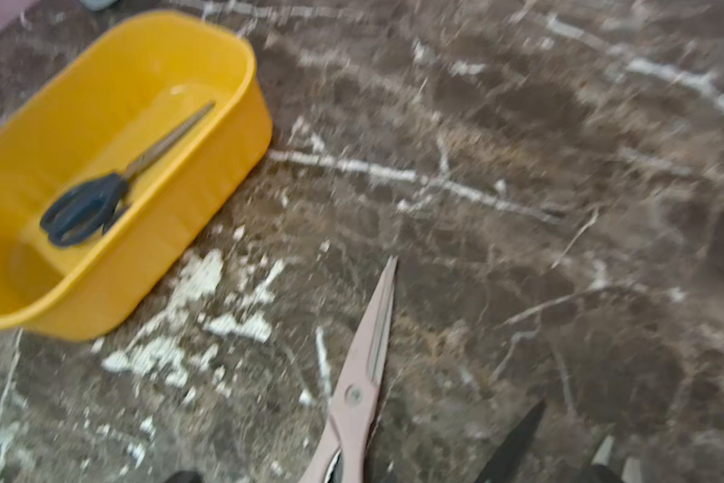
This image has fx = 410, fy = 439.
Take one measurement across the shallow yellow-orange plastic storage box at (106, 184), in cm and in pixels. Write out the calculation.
Actual span ≈ 17.2 cm
Edge pixels: (30, 100), (175, 260)
Apparent span = √((175 − 30)² + (260 − 100)²) = 216 px
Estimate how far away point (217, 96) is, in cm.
37.8
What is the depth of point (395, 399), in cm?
24.2
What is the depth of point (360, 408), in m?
0.23
